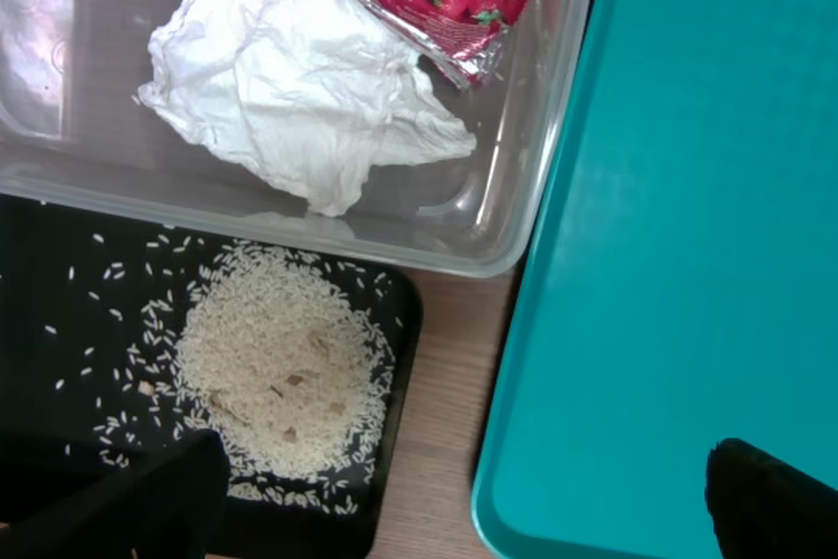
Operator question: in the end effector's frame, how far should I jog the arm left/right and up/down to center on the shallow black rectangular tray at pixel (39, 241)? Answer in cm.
Left: 25 cm, then down: 4 cm
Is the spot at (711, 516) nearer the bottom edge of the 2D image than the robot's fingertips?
Yes
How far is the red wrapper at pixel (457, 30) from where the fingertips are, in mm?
228 mm
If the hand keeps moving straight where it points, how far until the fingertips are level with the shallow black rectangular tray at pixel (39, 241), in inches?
8 in
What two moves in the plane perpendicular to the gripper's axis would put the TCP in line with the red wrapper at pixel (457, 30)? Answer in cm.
Left: 1 cm, then up: 7 cm
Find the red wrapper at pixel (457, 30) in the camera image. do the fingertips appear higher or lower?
Lower
